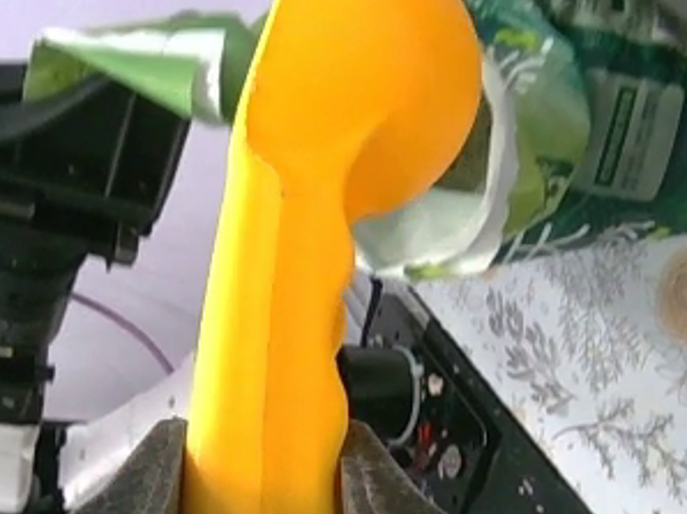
Ranking the point at (434, 58) and the point at (432, 487) by distance from the camera, which comes out farther?
the point at (432, 487)
Ranking the point at (563, 291) and the point at (667, 247) by distance from the camera, which comes out farther?
the point at (563, 291)
Ranking the point at (506, 406) and the point at (462, 268) by distance from the camera, which comes out farther?
the point at (506, 406)
Need depth of the point at (499, 208) from the camera. Give it in m.
0.282 m
How far apart, point to point, are the point at (667, 247) and the point at (434, 58)? Give it in m.
0.265 m
need distance the point at (462, 268) to the point at (506, 406)
Give it in m.
0.240 m
